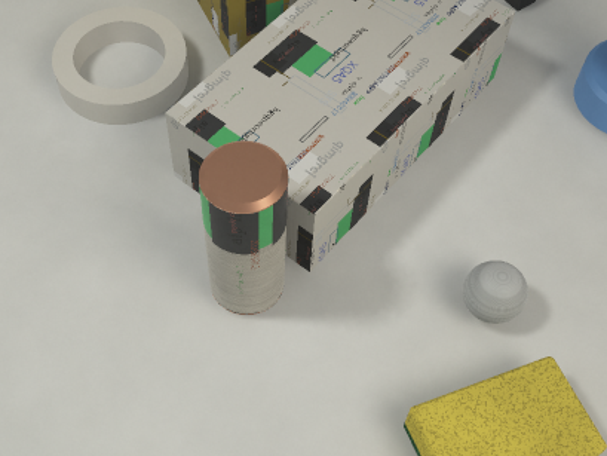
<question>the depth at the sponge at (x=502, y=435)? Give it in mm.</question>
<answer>The sponge at (x=502, y=435) sits about 523 mm away.</answer>
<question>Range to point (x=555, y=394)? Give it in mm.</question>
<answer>About 540 mm from the camera.</answer>
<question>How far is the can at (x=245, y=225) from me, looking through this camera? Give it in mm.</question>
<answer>Estimated at 496 mm.</answer>
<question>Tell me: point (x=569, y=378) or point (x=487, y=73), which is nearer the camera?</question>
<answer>Point (x=569, y=378), I think.</answer>
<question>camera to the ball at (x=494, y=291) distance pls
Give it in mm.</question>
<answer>Maybe 568 mm.</answer>
